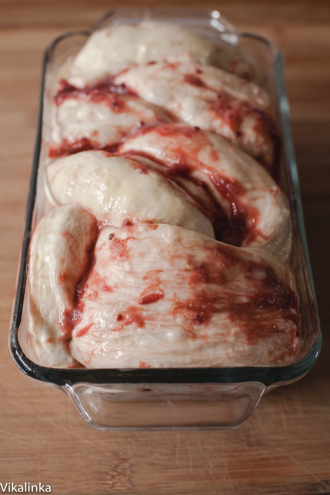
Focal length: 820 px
Question: the glass loaf pan near (170, 386) how wide
Answer: Maybe 13 cm.

